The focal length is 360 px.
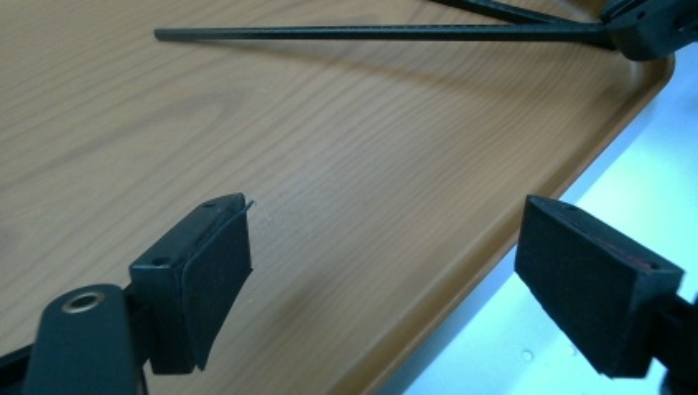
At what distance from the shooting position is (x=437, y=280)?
125mm

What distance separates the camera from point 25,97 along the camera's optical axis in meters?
0.153

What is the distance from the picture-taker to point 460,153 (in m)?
0.146

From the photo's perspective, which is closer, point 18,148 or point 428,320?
point 428,320

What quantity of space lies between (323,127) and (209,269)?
0.296 feet

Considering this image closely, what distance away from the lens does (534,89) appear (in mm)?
161

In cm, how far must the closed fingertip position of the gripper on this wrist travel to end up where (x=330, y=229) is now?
2.6

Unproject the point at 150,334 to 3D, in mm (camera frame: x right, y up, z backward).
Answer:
(-36, -25, -65)

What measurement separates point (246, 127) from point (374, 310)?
9.0cm

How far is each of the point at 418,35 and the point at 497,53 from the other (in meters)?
0.043

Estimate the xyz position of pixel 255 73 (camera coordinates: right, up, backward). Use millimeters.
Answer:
(-41, 56, -161)

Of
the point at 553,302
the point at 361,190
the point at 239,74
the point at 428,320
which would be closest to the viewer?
the point at 553,302

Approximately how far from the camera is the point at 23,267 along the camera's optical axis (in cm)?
12.4

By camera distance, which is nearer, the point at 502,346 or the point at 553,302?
the point at 553,302

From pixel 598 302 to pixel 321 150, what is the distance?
0.105 m

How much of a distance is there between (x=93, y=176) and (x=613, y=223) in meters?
0.204

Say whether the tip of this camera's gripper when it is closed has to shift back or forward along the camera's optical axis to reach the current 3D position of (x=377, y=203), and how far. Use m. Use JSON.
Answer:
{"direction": "forward", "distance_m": 0.024}

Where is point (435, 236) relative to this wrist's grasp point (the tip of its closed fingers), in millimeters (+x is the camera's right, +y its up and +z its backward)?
(22, -8, -19)

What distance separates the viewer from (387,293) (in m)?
0.122

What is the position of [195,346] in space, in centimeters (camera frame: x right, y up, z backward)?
(-2.9, -2.9, -6.8)

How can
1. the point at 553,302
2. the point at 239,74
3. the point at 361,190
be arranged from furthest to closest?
the point at 239,74, the point at 361,190, the point at 553,302

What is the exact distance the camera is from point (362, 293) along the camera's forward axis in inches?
4.80

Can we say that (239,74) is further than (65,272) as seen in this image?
Yes

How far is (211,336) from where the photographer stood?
75 mm

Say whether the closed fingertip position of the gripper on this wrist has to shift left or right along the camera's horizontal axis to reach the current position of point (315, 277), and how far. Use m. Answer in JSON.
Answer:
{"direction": "left", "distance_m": 0.022}

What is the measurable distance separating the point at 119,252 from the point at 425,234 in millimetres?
111

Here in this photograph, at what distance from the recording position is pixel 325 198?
5.37 inches
